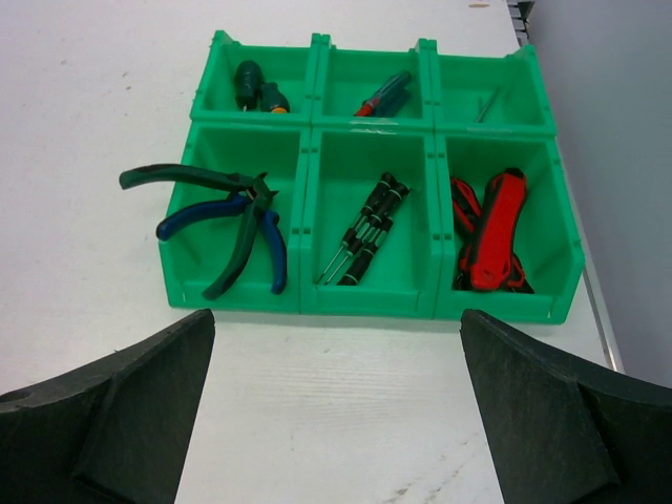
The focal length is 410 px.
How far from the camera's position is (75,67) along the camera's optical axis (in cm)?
54.3

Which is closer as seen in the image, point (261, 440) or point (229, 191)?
point (261, 440)

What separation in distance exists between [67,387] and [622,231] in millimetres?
480

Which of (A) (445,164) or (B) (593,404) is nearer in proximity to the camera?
(B) (593,404)

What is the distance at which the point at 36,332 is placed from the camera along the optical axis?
38.7 cm

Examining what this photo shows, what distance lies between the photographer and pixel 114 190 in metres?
0.459

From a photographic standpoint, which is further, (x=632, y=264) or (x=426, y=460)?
(x=632, y=264)

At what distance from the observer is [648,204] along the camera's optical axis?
383mm

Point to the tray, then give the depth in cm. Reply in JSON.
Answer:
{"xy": [364, 301], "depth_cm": 36.7}

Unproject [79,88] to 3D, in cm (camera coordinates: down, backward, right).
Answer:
(-21.4, -52.7, -33.8)

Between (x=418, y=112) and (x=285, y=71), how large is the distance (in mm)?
193

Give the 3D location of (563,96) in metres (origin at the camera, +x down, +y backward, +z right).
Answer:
(-0.205, -0.530, 0.288)

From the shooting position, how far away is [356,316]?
39.9cm

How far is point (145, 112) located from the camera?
20.12 inches

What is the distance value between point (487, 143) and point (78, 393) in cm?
40.9

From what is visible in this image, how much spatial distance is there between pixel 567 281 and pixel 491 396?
277 millimetres

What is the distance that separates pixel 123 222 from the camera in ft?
1.447

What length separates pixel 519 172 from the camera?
0.428 meters
